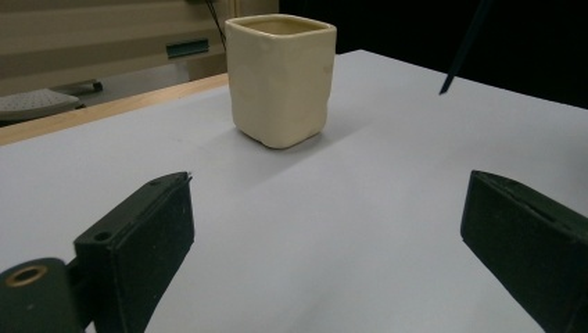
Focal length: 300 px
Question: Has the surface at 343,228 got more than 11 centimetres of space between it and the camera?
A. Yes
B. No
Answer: A

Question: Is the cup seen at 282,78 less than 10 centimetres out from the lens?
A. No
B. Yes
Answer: A

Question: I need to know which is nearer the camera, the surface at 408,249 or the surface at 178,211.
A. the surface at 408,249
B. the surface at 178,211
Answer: B

